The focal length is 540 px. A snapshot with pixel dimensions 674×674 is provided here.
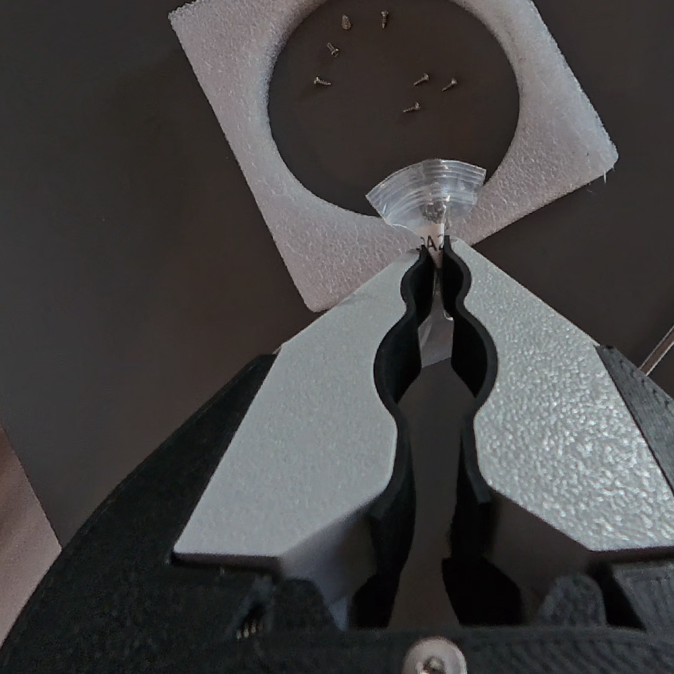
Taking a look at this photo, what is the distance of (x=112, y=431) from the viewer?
8.03 inches

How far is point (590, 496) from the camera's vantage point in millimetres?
67

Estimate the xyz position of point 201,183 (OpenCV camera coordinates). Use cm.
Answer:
(-4.5, -5.6, 20.3)

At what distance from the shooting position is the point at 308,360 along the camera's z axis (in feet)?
0.319

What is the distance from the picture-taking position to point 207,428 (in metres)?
0.088

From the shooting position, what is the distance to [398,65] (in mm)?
192

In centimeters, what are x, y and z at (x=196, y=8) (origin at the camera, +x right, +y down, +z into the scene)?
(-4.7, -11.7, 19.6)

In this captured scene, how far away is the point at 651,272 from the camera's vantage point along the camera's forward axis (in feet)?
0.560

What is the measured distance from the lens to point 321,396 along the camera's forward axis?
0.090m

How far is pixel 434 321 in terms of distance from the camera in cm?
18.1

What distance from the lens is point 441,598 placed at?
0.591 ft

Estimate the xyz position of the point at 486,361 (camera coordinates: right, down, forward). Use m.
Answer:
(0.027, 0.004, 0.093)
